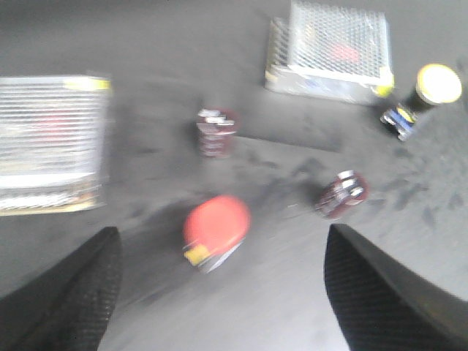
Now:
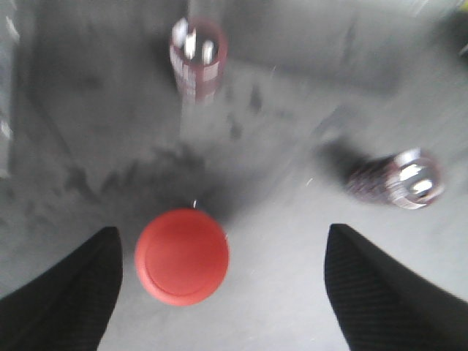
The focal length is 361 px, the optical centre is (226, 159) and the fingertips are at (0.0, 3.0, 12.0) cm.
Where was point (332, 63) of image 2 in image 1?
[299, 134]
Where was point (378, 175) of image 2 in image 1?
[330, 188]
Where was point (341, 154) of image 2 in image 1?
[310, 188]
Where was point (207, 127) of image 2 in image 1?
[222, 175]
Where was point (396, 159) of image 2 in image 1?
[339, 176]
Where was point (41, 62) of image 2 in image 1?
[116, 141]
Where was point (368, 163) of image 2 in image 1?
[326, 188]
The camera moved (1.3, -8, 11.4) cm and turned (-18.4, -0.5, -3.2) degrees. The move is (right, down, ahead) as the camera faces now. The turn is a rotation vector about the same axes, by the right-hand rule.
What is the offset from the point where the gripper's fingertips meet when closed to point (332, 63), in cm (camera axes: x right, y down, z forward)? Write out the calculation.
In image 1: (299, 134)
Lens distortion: small
With the camera's turn undone = (299, 134) rotated by (18.4, 0.5, 3.2) degrees = (313, 15)
Disparity in y = 15 - 63 = -48 px
Pixels from centre = 15 - 159 = -144 px
Depth = (focal length × move down - pixels from centre × move ahead) / disparity = (361 × (-8) - (-144) × 11.4) / (-48) = (-2888 - (-1641.6)) / (-48) = -1246.4 / (-48) = 26.0 cm
Right of the camera = (x - centre x) × depth / focal length = (332 - 226) × 26.0 / 361 = 7.6 cm
Down from the camera = (y - centre y) × depth / focal length = (63 - 159) × 26.0 / 361 = -6.9 cm
From the fingertips = (right, down, depth) - fingertips = (7.6, -6.9, 26.0) - (0.0, 3.0, 12.0) = (7.6, -9.9, 14.0) cm
Between the fingers? no
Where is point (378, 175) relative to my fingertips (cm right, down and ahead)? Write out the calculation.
In image 1: (330, 188)
Lens distortion: small
With the camera's turn undone = (330, 188) rotated by (18.4, 0.5, 3.2) degrees = (337, 76)
Disparity in y = 76 - 175 = -99 px
Pixels from centre = 76 - 159 = -83 px
Depth = (focal length × move down - pixels from centre × move ahead) / disparity = (361 × (-8) - (-83) × 11.4) / (-99) = (-2888 - (-946.2)) / (-99) = -1941.8 / (-99) = 19.6 cm
Right of the camera = (x - centre x) × depth / focal length = (378 - 226) × 19.6 / 361 = 8.3 cm
Down from the camera = (y - centre y) × depth / focal length = (175 - 159) × 19.6 / 361 = 0.9 cm
From the fingertips = (right, down, depth) - fingertips = (8.3, 0.9, 19.6) - (0.0, 3.0, 12.0) = (8.3, -2.1, 7.6) cm
Between the fingers? no
